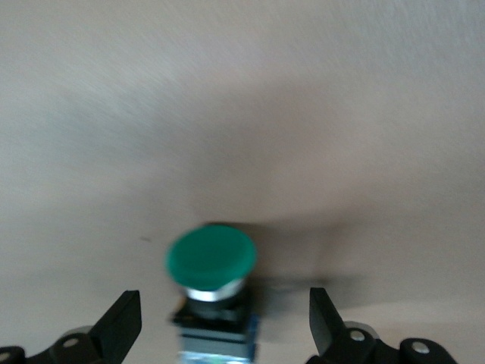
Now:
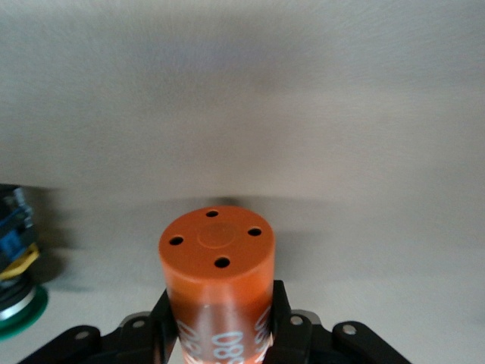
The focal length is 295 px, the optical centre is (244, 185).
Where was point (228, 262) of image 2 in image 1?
moved
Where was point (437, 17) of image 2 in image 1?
out of view
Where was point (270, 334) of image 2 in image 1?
on the gripper
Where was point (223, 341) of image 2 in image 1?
out of view
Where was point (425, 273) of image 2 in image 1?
out of view
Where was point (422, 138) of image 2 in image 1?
out of view
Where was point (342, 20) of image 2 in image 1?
out of view
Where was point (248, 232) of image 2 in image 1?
moved
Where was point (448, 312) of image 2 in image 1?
out of view
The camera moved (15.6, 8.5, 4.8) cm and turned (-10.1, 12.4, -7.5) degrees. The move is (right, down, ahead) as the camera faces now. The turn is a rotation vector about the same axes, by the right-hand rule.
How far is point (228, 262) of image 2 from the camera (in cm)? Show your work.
In image 1: it moved, so can't triangulate
Estimated depth ≈ 10.6 cm
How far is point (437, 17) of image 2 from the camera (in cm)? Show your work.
In image 1: out of view, so can't triangulate
Estimated depth ≈ 10.4 cm
